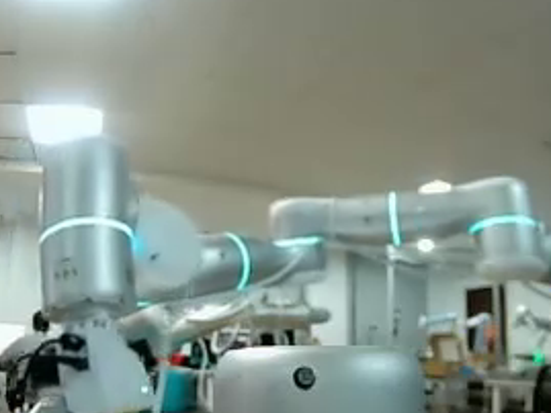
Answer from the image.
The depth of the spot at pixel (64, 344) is 1.1 feet.
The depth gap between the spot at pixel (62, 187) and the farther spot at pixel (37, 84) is 7.2 feet.
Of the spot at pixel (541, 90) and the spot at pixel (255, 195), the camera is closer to the spot at pixel (541, 90).
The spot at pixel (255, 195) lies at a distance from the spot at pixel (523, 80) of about 9.7 feet.
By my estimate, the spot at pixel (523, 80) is 7.8 feet from the camera.
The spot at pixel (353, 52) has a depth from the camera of 7.9 feet.
